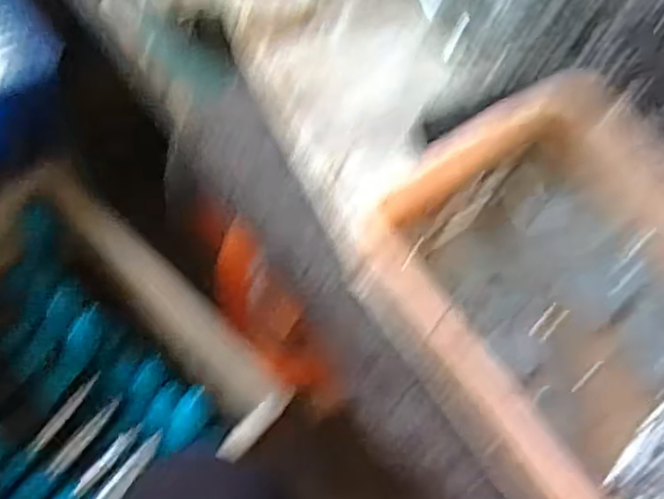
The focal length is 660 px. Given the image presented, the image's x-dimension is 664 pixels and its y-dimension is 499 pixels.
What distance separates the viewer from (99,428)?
73.0 centimetres

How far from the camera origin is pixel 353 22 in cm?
41.1

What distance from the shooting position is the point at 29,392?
0.707m

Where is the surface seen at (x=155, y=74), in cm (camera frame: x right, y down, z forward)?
(-10.9, -10.5, 39.2)

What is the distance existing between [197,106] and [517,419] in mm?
229

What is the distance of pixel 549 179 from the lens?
36.9 cm

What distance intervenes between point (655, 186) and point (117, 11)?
31.0cm

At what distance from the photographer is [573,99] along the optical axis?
1.178ft

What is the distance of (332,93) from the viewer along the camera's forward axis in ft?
1.234

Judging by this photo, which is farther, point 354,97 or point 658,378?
point 354,97

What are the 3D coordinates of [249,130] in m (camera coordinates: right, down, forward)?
(-0.048, -0.065, 0.368)

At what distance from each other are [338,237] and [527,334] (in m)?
0.101

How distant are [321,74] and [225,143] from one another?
6.7cm

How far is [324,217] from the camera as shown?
35.2 cm

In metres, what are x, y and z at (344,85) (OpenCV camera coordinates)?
(0.003, -0.090, 0.383)

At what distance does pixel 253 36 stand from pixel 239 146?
6.3 cm

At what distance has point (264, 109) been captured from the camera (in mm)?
371

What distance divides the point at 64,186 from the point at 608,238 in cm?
51.8

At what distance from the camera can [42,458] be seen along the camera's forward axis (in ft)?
2.317
